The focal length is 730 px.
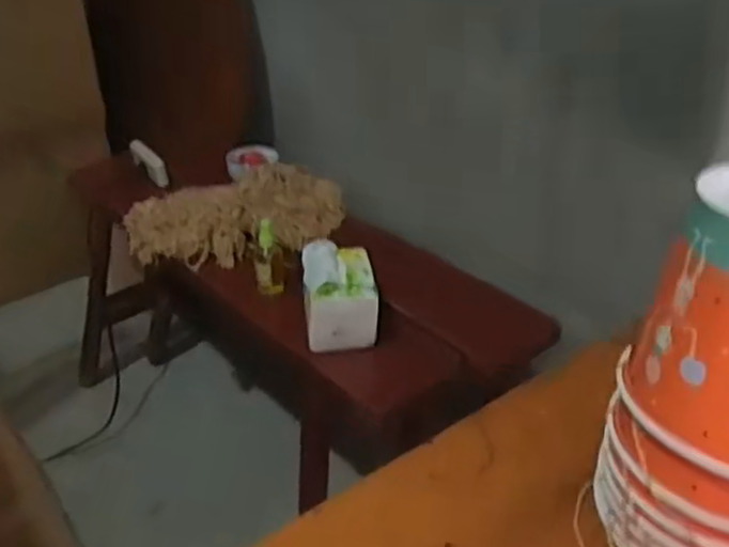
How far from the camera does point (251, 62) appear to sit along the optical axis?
1.761 m

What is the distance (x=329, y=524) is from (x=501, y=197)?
74.2cm

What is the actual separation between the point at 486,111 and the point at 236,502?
3.249 ft

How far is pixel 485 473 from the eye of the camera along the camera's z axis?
548 mm

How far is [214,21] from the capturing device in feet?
5.607

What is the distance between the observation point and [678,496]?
1.415 ft

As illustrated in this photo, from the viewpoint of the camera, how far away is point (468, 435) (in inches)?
23.12

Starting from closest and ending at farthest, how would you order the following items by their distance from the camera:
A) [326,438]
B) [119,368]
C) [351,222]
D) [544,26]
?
[326,438] < [544,26] < [351,222] < [119,368]

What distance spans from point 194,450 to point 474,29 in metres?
1.048

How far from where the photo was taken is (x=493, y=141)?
1.136 metres

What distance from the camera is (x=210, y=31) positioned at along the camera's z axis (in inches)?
67.44

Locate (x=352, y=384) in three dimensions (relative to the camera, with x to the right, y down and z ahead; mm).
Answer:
(-17, 152, 1001)

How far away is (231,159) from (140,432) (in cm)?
60.6

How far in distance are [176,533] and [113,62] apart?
107.3 cm

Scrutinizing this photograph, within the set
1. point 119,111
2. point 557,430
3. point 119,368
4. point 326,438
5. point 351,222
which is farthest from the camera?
point 119,111

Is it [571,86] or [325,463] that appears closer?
[325,463]

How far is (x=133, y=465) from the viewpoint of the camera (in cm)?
149.8

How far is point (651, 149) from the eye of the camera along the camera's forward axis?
1144 mm

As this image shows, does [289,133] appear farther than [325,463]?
Yes

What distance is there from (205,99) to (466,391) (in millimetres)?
1088

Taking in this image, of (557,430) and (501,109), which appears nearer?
(557,430)

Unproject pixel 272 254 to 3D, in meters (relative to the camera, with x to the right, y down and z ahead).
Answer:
(-0.139, -0.028, 1.097)

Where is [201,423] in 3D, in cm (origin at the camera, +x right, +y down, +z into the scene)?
(-36.2, 33.3, 161.8)
